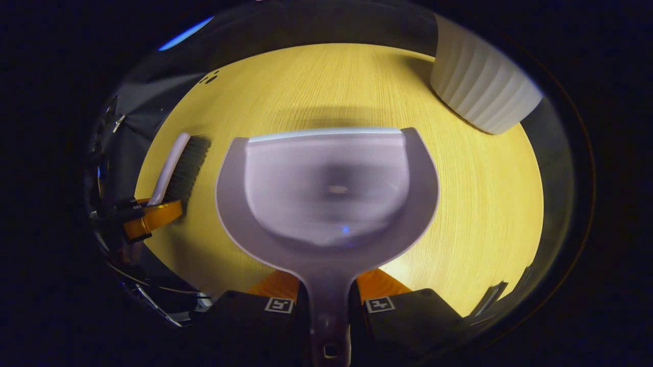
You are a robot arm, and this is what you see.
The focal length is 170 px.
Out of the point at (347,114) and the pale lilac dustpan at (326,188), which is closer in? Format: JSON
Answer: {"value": "pale lilac dustpan at (326,188)"}
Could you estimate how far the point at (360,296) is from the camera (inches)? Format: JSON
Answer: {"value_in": 2.8}
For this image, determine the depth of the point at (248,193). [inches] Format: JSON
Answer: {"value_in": 6.2}
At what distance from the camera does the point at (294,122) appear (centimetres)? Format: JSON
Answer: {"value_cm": 23.2}
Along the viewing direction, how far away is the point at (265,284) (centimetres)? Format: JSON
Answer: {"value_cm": 8.5}
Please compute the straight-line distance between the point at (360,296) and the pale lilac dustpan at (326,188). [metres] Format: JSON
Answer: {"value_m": 0.112}
